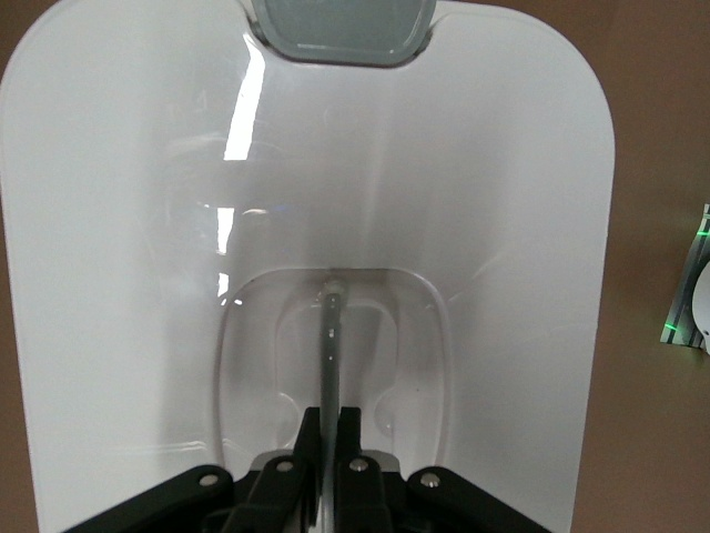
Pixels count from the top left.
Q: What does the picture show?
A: A black gripper is in front of a large, glossy white plastic object with rounded corners and a grey piece at its top edge, against a brown surface.
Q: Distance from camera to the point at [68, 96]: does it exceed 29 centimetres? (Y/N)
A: N.
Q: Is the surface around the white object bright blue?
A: No, the surface around it is brown.
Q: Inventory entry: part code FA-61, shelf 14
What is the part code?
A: FA-61
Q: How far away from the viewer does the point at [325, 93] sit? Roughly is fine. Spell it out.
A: Eighteen centimetres.
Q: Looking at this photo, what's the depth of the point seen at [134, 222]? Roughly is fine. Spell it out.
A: Eighteen centimetres.
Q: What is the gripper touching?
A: Its fingers appear to be closed around a thin grey strip.
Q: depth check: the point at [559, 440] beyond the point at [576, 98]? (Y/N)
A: Y.
